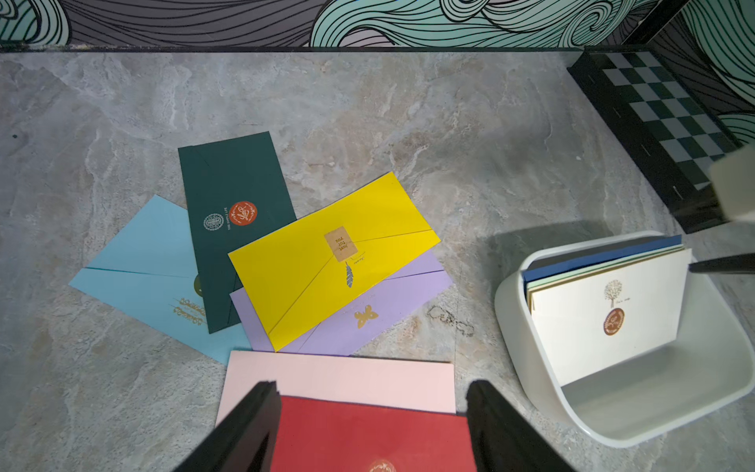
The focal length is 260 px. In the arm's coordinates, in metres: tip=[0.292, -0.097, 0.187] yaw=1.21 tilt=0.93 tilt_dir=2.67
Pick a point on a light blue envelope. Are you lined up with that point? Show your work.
Light blue envelope: pixel (140, 276)
Spot straight below the gripper: (345, 381)
Gap right in the picture ≈ -0.215 m
Gap up in the picture ≈ 0.091 m
Picture right, in the arm's axes = (cos(yaw), sin(yaw)) = (cos(1.21), sin(1.21)) = (0.353, 0.936)
Picture up, in the arm's axes = (-sin(yaw), cos(yaw)) = (-0.936, 0.353)
Move = gap right · picture right + gap up · picture up = -0.215 · (0.353, 0.936) + 0.091 · (-0.936, 0.353) = (-0.161, -0.169) m
Target = tip + move = (0.292, -0.097) + (-0.161, -0.169) = (0.131, -0.266) m
Distance to move = √((-0.161)² + (-0.169)²) = 0.233 m
Lined up (within 0.02 m)? 0.233 ≥ 0.02, so no
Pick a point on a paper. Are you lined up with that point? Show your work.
Paper: pixel (399, 384)
Spot straight below the gripper: (345, 381)
Gap right in the picture ≈ 0.054 m
Gap up in the picture ≈ -0.003 m
Picture right, in the arm's axes = (cos(yaw), sin(yaw)) = (cos(1.21), sin(1.21)) = (0.353, 0.936)
Picture up, in the arm's axes = (-sin(yaw), cos(yaw)) = (-0.936, 0.353)
Move = gap right · picture right + gap up · picture up = 0.054 · (0.353, 0.936) + (-0.003) · (-0.936, 0.353) = (0.022, 0.049) m
Target = tip + move = (0.292, -0.097) + (0.022, 0.049) = (0.314, -0.048) m
Distance to move = √(0.022² + 0.049²) = 0.054 m
Lined up (within 0.02 m)? 0.054 ≥ 0.02, so no
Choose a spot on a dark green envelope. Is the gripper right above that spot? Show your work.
Dark green envelope: pixel (237, 192)
Spot straight below the gripper: (345, 381)
Gap right in the picture ≈ -0.136 m
Gap up in the picture ≈ 0.188 m
Picture right, in the arm's axes = (cos(yaw), sin(yaw)) = (cos(1.21), sin(1.21)) = (0.353, 0.936)
Picture up, in the arm's axes = (-sin(yaw), cos(yaw)) = (-0.936, 0.353)
Move = gap right · picture right + gap up · picture up = -0.136 · (0.353, 0.936) + 0.188 · (-0.936, 0.353) = (-0.224, -0.061) m
Target = tip + move = (0.292, -0.097) + (-0.224, -0.061) = (0.068, -0.158) m
Distance to move = √((-0.224)² + (-0.061)²) = 0.232 m
Lined up (within 0.02 m)? 0.232 ≥ 0.02, so no
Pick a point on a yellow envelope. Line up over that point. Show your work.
Yellow envelope: pixel (305, 269)
Spot straight below the gripper: (345, 381)
Gap right in the picture ≈ -0.049 m
Gap up in the picture ≈ 0.103 m
Picture right, in the arm's axes = (cos(yaw), sin(yaw)) = (cos(1.21), sin(1.21)) = (0.353, 0.936)
Picture up, in the arm's axes = (-sin(yaw), cos(yaw)) = (-0.936, 0.353)
Move = gap right · picture right + gap up · picture up = -0.049 · (0.353, 0.936) + 0.103 · (-0.936, 0.353) = (-0.114, -0.010) m
Target = tip + move = (0.292, -0.097) + (-0.114, -0.010) = (0.178, -0.107) m
Distance to move = √((-0.114)² + (-0.010)²) = 0.114 m
Lined up before moving (within 0.02 m)? 0.114 ≥ 0.02, so no
